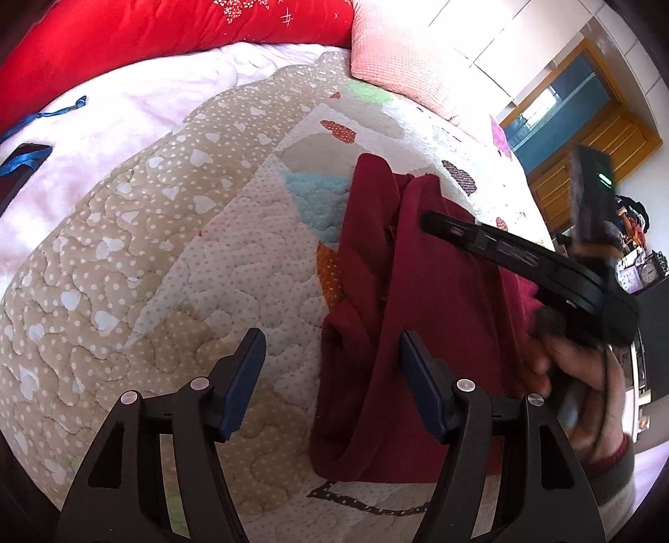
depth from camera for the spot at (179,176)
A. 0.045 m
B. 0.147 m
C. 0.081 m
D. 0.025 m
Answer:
B
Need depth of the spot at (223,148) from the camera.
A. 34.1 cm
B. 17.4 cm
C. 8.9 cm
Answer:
B
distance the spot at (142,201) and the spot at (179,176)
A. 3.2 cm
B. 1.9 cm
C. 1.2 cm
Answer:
A
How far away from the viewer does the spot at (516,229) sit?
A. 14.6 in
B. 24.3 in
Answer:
A
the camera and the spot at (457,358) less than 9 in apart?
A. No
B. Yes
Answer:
B
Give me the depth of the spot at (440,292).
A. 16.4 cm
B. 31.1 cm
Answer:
A
